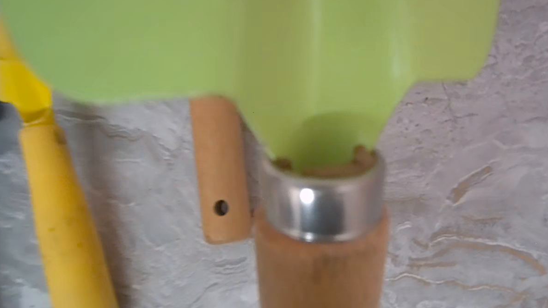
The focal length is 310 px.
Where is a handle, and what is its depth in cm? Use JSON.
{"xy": [217, 132], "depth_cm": 14.1}
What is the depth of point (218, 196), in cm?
14.0
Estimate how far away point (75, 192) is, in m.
0.15
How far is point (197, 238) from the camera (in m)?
0.16
